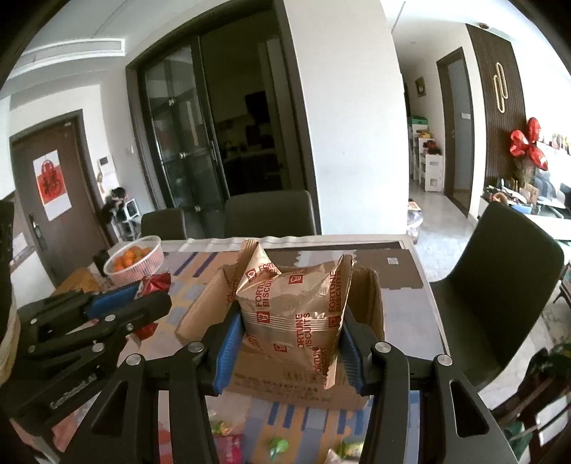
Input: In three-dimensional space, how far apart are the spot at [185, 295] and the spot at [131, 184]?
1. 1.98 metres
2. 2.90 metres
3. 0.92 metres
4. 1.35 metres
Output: 1.
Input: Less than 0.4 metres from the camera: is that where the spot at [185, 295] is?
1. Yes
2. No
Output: 2.
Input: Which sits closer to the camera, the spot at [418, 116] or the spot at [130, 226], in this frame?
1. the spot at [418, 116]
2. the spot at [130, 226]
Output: 2.
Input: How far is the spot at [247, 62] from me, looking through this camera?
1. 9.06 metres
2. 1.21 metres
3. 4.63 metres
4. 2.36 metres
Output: 2.
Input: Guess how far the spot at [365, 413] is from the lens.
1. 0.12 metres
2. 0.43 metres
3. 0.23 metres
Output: 3.
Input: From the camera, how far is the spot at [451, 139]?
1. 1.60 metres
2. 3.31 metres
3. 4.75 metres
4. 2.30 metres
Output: 4.
